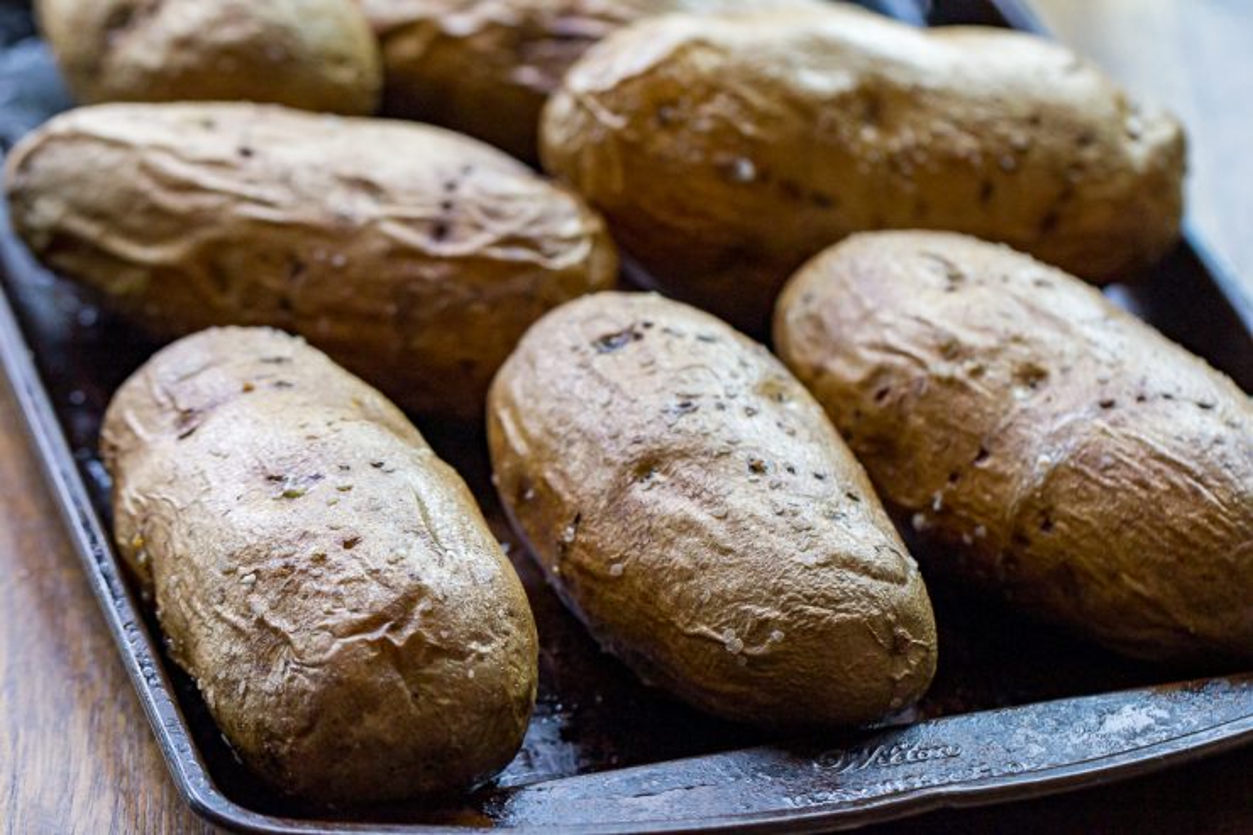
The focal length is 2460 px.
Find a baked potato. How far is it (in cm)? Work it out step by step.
Pixel: (312, 236)
Endpoints: (7, 180), (612, 282)
Size in the image = sqrt((612 - 7)^2 + (282 - 180)^2) = 614 px
Actual size: about 12.3 cm
Distance = focal length * actual size / size in the image = 2460 * 12.3 / 614 = 49.3 cm
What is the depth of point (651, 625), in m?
0.426
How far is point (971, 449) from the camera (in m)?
0.451
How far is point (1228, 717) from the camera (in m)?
0.421
